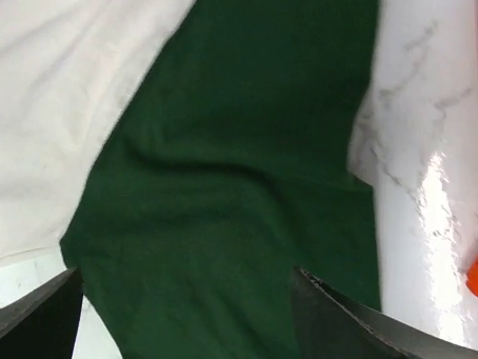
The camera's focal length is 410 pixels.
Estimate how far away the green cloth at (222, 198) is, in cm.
27.1
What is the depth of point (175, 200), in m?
0.27
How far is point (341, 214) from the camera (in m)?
0.23
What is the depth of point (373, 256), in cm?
22.8
